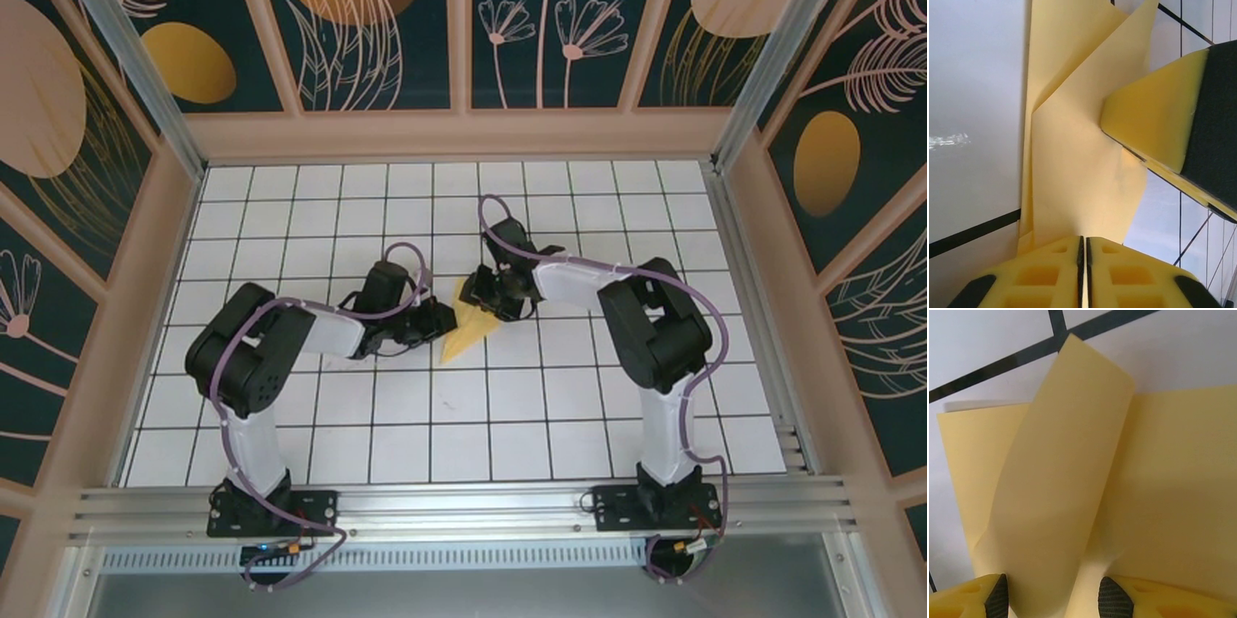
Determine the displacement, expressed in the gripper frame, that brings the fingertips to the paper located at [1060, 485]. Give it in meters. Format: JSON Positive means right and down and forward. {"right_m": 0.000, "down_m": -0.034, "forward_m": 0.005}
